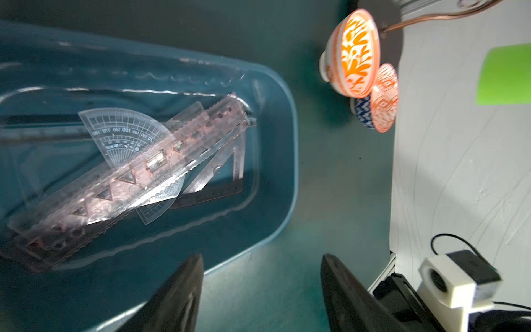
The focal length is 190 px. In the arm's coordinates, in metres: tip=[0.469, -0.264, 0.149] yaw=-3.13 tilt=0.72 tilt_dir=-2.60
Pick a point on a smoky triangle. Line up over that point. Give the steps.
Smoky triangle: at (212, 189)
Where the gripper would land: (188, 198)
Offset right in the image ~ 0.026 m
Offset up in the image ~ 0.006 m
Image right, in the arm's axes = (cos(yaw), sin(yaw)) = (cos(-3.13), sin(-3.13)) = (-1.000, -0.012)
Image up, in the arm's axes = (-sin(yaw), cos(yaw)) = (0.012, -1.000)
Move = offset right * image right + offset up * image up = 0.026 * (-1.000, -0.012) + 0.006 * (0.012, -1.000) = (-0.026, -0.006) m
Goal = tip + move = (0.469, -0.264) + (-0.026, -0.006) = (0.443, -0.270) m
Length of the move = sqrt((-0.026)**2 + (-0.006)**2) = 0.027 m
Lined up already (within 0.02 m)? 0.027 >= 0.02, so no
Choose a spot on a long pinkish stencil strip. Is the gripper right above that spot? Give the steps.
Long pinkish stencil strip: at (143, 169)
Where the gripper would land: (188, 198)
Offset right in the image ~ -0.039 m
Offset up in the image ~ 0.035 m
Image right, in the arm's axes = (cos(yaw), sin(yaw)) = (cos(-3.13), sin(-3.13)) = (-1.000, -0.012)
Image up, in the arm's axes = (-sin(yaw), cos(yaw)) = (0.012, -1.000)
Move = offset right * image right + offset up * image up = -0.039 * (-1.000, -0.012) + 0.035 * (0.012, -1.000) = (0.039, -0.035) m
Goal = tip + move = (0.469, -0.264) + (0.039, -0.035) = (0.508, -0.299) m
Length of the move = sqrt(0.039**2 + (-0.035)**2) = 0.052 m
Lined up (within 0.02 m)? 0.052 >= 0.02, so no
